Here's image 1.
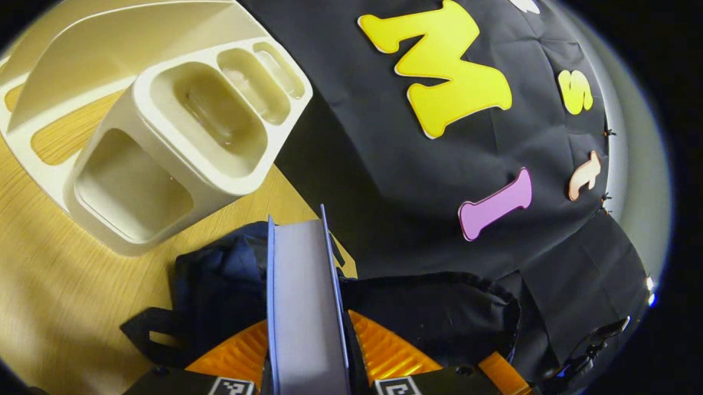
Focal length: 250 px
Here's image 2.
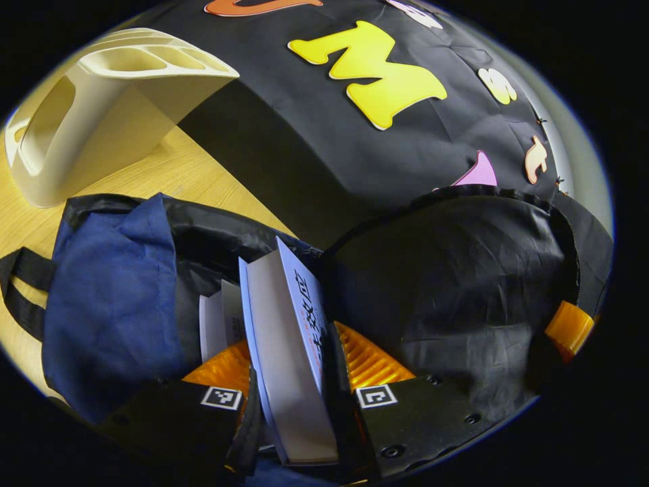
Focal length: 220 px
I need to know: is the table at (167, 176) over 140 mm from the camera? Yes.
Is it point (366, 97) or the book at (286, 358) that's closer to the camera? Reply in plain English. The book at (286, 358) is closer.
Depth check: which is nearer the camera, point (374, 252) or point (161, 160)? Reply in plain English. The closer one is point (374, 252).
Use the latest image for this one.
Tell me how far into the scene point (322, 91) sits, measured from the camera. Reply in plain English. It's roughly 355 mm from the lens.
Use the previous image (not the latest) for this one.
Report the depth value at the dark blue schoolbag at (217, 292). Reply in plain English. The dark blue schoolbag at (217, 292) sits about 169 mm away.
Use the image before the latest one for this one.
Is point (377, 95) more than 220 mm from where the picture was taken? Yes.
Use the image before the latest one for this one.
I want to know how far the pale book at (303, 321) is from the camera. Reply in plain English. Maybe 106 mm.
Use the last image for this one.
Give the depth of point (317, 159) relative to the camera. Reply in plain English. 435 mm or so.
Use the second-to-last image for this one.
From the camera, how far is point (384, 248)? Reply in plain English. It's roughly 679 mm from the lens.
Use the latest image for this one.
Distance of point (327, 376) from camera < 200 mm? Yes.
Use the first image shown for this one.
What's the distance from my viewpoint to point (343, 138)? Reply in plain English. Point (343, 138) sits about 500 mm away.
